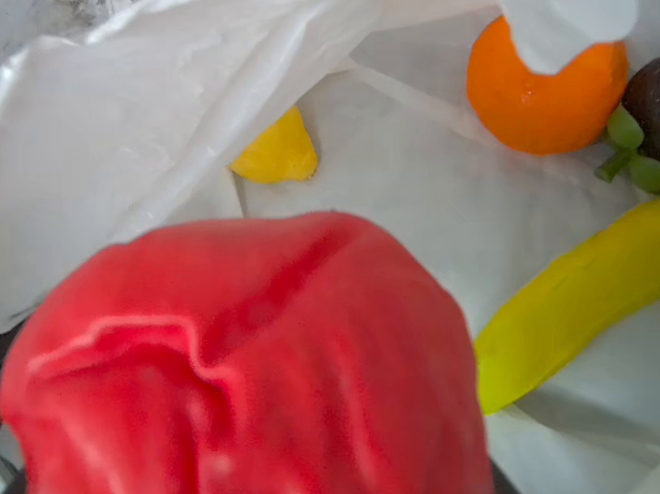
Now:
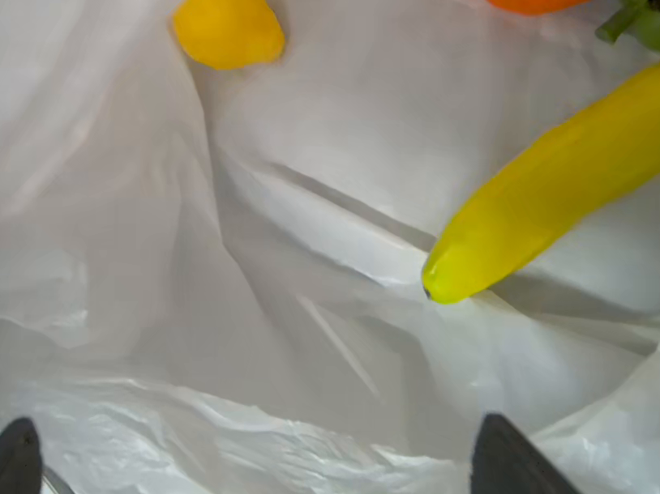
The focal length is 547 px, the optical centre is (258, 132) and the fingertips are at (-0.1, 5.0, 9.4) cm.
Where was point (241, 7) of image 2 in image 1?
[285, 130]
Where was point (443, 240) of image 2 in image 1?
[477, 351]
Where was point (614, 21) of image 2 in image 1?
[609, 164]
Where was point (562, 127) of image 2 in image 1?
[571, 253]
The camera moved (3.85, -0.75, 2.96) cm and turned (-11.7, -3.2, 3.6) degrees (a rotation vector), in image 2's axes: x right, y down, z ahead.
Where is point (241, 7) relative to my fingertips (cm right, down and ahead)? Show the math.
Match in image 1: (285, 130)
Lens distortion: small
With the camera's turn undone = (285, 130) rotated by (11.7, 3.2, -3.6) degrees = (313, 14)
Disparity in x = 313 - 241 = 72 px
Pixels from centre = 313 - 258 = 55 px
Depth = (focal length × move right - pixels from centre × move ahead) / disparity = (547 × 3.85 - 55 × 2.96) / 72 = (2105.95 - 162.8) / 72 = 1943.15 / 72 = 27.0 cm
Right of the camera ≈ -0.9 cm
Down from the camera ≈ -5.8 cm
From the fingertips = (right, down, depth) - fingertips = (-0.9, -5.8, 27.0) - (-0.1, 5.0, 9.4) = (-0.8, -10.8, 17.6) cm
Between the fingers? no
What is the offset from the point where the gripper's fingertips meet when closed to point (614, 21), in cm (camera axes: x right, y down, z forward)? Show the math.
Match in image 1: (609, 164)
Lens distortion: small
With the camera's turn undone = (609, 164) rotated by (11.7, 3.2, -3.6) degrees = (657, 26)
Disparity in x = 657 - 614 = 43 px
Pixels from centre = 657 - 258 = 399 px
Depth = (focal length × move right - pixels from centre × move ahead) / disparity = (547 × 3.85 - 399 × 2.96) / 43 = (2105.95 - 1181.04) / 43 = 924.91 / 43 = 21.5 cm
Right of the camera ≈ 14.0 cm
Down from the camera ≈ -4.1 cm
From the fingertips = (right, down, depth) - fingertips = (14.0, -4.1, 21.5) - (-0.1, 5.0, 9.4) = (14.1, -9.1, 12.1) cm
Between the fingers? no
